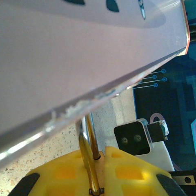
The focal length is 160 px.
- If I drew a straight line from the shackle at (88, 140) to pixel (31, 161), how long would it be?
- The actual distance between the shackle at (88, 140) and pixel (31, 161) is close to 0.096 meters.
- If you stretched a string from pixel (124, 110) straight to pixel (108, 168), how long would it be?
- The estimated distance from pixel (108, 168) to pixel (124, 110) is 0.423 meters.
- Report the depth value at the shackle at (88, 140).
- Relative to the camera, the shackle at (88, 140) sits at a depth of 0.076 meters.
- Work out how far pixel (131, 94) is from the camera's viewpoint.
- The camera is separated from pixel (131, 94) by 0.616 meters.
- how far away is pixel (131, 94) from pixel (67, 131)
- Straight-line distance, pixel (67, 131) to pixel (131, 94): 0.451 meters.
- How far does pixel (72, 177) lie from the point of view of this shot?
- The range from the camera to pixel (72, 177) is 0.060 meters.
